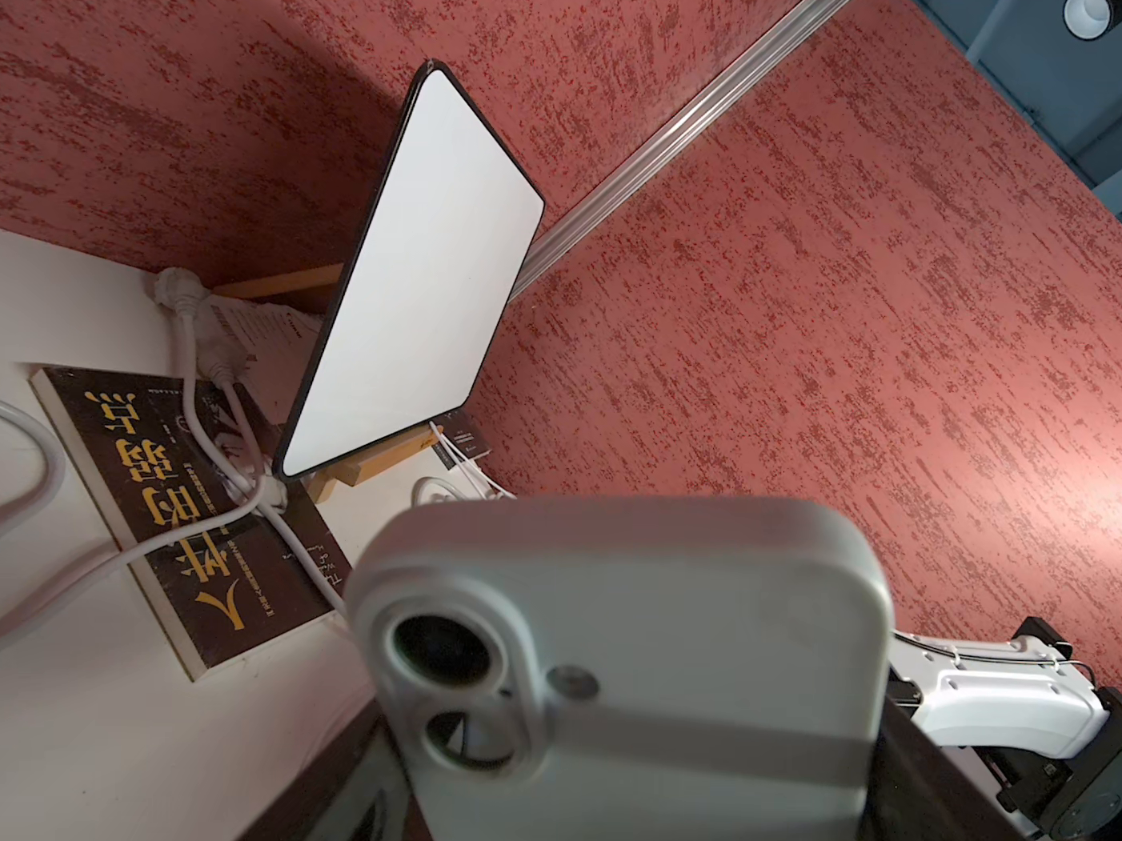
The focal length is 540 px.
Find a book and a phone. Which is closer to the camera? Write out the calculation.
Book: pixel (230, 590), depth ≈ 34.8 cm
Phone: pixel (545, 663), depth ≈ 6.9 cm
Depths: 6.9 < 34.8
Closer to the camera: phone
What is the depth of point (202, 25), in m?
0.36
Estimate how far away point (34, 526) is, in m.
0.29
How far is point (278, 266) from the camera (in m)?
0.57
